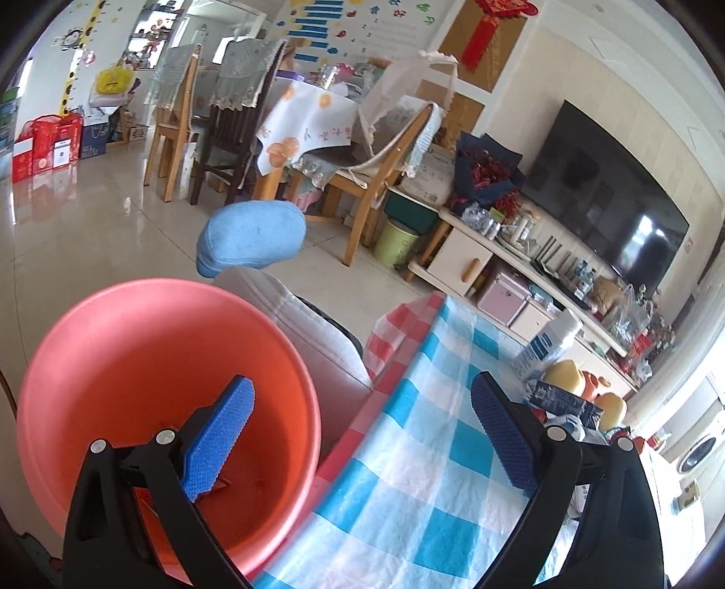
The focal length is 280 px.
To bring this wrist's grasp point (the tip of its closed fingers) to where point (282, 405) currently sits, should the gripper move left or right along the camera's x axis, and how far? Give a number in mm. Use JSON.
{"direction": "left", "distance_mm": 61}

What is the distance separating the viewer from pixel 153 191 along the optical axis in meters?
1.244

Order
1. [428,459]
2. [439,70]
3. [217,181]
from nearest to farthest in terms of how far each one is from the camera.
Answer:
1. [428,459]
2. [439,70]
3. [217,181]

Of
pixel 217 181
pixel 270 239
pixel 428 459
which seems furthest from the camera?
pixel 217 181

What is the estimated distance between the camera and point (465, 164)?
3.965 feet

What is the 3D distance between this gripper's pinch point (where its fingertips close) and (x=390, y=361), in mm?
201

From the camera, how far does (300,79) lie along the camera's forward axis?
2.852 feet

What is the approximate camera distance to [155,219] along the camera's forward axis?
3.480ft

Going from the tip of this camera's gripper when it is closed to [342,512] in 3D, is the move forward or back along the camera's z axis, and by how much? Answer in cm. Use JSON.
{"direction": "forward", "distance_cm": 2.1}

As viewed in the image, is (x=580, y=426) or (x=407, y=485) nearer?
(x=407, y=485)

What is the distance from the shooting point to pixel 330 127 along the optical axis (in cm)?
104.9

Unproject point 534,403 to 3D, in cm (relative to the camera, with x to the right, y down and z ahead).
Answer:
(22.8, 14.0, 30.6)

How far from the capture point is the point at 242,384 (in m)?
0.100

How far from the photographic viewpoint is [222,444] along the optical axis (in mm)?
78

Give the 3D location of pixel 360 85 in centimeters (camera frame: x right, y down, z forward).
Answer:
(-1.7, -98.1, 100.3)

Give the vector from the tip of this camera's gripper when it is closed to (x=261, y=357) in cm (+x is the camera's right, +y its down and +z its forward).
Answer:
(-7.9, 0.9, 7.1)

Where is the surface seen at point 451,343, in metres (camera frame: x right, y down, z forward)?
(0.126, 0.063, 0.387)

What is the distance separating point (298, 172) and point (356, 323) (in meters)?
0.793

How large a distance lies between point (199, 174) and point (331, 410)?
1.516 m

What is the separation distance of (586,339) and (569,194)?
84.1 centimetres

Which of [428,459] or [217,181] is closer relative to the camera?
[428,459]

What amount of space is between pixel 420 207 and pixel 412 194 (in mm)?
96

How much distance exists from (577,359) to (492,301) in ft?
2.226

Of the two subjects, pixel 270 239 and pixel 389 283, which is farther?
pixel 389 283

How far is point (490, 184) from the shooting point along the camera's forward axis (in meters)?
1.197

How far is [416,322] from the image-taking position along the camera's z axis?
0.407 metres

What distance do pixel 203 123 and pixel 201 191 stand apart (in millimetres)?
463
